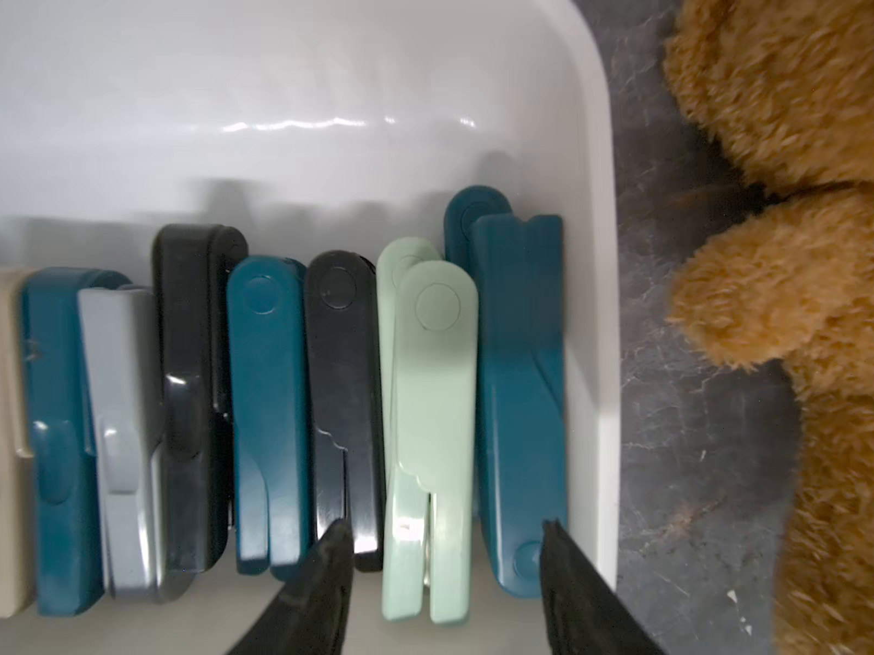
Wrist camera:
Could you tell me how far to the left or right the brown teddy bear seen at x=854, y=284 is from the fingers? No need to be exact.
right by 151 millimeters

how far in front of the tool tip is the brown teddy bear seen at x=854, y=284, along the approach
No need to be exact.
69 millimeters

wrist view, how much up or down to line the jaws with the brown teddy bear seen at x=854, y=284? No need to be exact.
up by 40 millimeters

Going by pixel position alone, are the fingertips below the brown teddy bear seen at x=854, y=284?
yes

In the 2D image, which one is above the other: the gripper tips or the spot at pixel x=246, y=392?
the spot at pixel x=246, y=392

